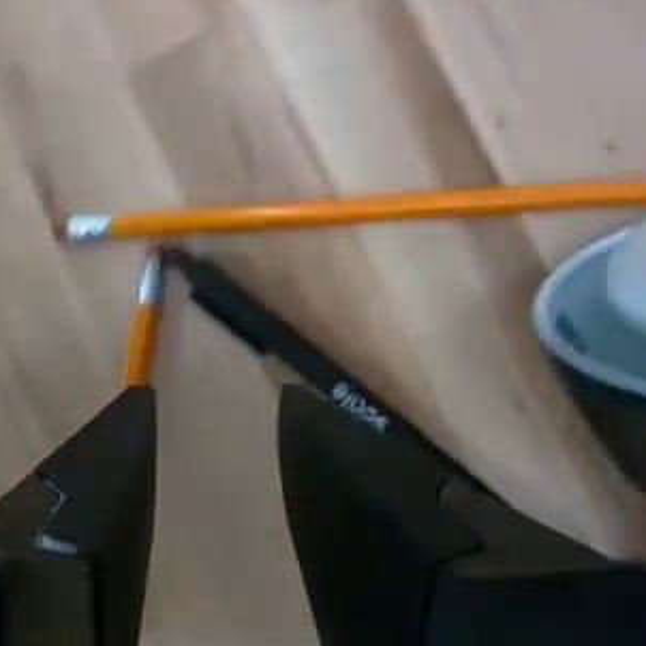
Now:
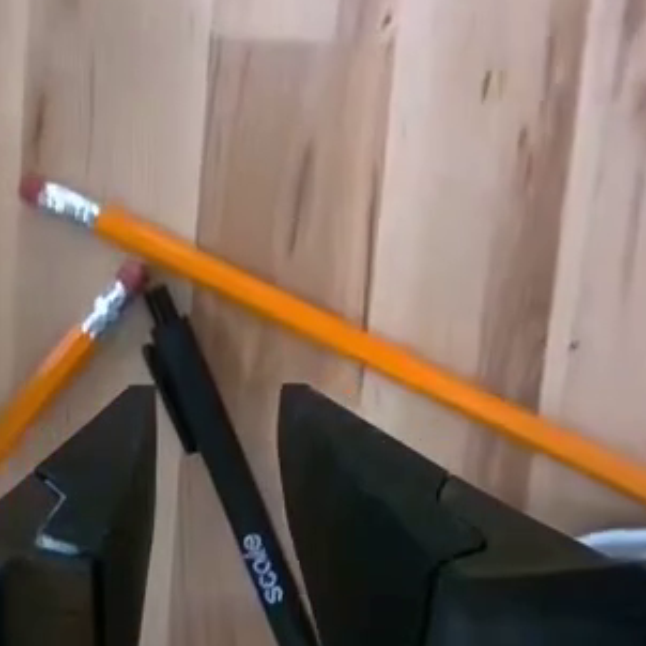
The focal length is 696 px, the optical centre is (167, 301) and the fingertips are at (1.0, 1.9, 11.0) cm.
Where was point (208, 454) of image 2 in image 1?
[278, 349]
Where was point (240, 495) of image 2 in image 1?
[312, 361]
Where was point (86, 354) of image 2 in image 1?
[151, 321]
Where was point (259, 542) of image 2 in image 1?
[348, 388]
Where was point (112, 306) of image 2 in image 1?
[152, 280]
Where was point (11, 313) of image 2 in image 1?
[90, 323]
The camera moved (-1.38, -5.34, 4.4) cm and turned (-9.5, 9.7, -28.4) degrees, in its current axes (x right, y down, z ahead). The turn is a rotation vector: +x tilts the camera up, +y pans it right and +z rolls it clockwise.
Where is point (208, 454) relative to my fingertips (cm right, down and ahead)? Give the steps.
Same point in image 1: (278, 349)
Lens distortion: small
Corrected for the turn = (278, 349) rotated by (9.5, -9.7, 28.4) degrees = (156, 256)
Shift in y = 256 - 454 = -198 px
Pixels from centre = 256 - 301 = -45 px
Depth = (focal length * move down - pixels from centre * move ahead) / shift = (696 * (-5.34) - (-45) * 4.4) / (-198) = (-3716.64 - (-198)) / (-198) = -3518.64 / (-198) = 17.8 cm
Right of the camera = (x - centre x) * depth / focal length = (208 - 167) * 17.8 / 696 = 1.0 cm
Down from the camera = (y - centre y) * depth / focal length = (454 - 301) * 17.8 / 696 = 3.9 cm
Offset = (right, down, depth) - fingertips = (1.0, 3.9, 17.8) - (1.0, 1.9, 11.0) = (0.0, 2.0, 6.8) cm
Between the fingers? no
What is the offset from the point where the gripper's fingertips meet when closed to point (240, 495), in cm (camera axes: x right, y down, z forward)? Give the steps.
Same point in image 1: (312, 361)
Lens distortion: small
Corrected for the turn = (312, 361) rotated by (9.5, -9.7, 28.4) degrees = (179, 282)
Shift in y = 282 - 495 = -213 px
Pixels from centre = 282 - 301 = -19 px
Depth = (focal length * move down - pixels from centre * move ahead) / shift = (696 * (-5.34) - (-19) * 4.4) / (-213) = (-3716.64 - (-83.6)) / (-213) = -3633.04 / (-213) = 17.1 cm
Right of the camera = (x - centre x) * depth / focal length = (240 - 167) * 17.1 / 696 = 1.8 cm
Down from the camera = (y - centre y) * depth / focal length = (495 - 301) * 17.1 / 696 = 4.8 cm
Offset = (right, down, depth) - fingertips = (1.8, 4.8, 17.1) - (1.0, 1.9, 11.0) = (0.8, 2.9, 6.1) cm
Between the fingers? no
